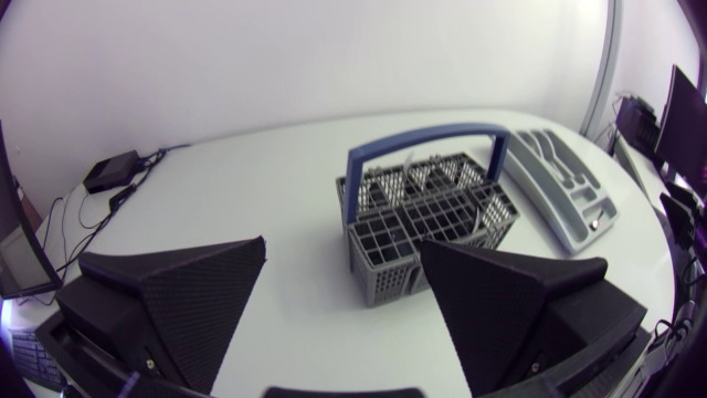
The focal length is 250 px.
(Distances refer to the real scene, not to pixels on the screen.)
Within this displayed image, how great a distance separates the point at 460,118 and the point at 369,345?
2.233 ft

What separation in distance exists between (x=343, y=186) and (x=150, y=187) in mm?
564

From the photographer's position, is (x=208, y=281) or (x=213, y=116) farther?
(x=213, y=116)

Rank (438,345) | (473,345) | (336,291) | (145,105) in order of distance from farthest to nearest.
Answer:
(145,105) > (336,291) > (438,345) > (473,345)

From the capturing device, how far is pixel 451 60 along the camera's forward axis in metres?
0.65

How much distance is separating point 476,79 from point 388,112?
0.33m

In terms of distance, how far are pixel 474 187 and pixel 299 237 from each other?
0.29 m

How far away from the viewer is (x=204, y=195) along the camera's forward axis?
50.5 cm

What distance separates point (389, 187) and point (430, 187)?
59 millimetres

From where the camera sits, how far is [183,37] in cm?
47.2

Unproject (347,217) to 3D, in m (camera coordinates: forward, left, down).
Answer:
(0.275, -0.005, 0.041)

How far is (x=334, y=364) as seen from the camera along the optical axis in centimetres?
25.5

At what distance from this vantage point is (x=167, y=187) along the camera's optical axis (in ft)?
1.75

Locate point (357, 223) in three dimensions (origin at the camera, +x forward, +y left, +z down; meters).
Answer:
(0.279, -0.016, 0.049)

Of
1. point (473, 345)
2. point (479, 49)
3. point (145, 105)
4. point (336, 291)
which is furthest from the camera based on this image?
point (479, 49)

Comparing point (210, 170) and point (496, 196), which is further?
point (210, 170)

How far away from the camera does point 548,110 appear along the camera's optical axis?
2.696 feet

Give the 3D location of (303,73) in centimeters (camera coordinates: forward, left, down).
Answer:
(61.8, 10.6, -28.5)

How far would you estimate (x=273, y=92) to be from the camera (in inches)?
25.15

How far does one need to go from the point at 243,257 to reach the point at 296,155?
20.62 inches

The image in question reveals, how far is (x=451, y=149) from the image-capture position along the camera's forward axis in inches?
22.92

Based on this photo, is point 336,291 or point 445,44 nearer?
point 336,291

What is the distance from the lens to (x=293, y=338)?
28.2 cm
